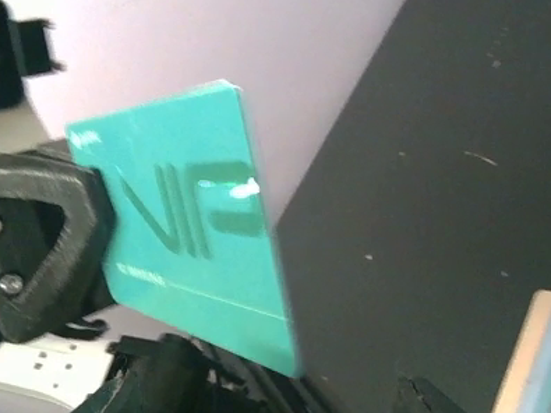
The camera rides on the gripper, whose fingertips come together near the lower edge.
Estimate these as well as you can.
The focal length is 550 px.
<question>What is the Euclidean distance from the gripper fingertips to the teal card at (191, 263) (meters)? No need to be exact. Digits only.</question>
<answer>0.03</answer>
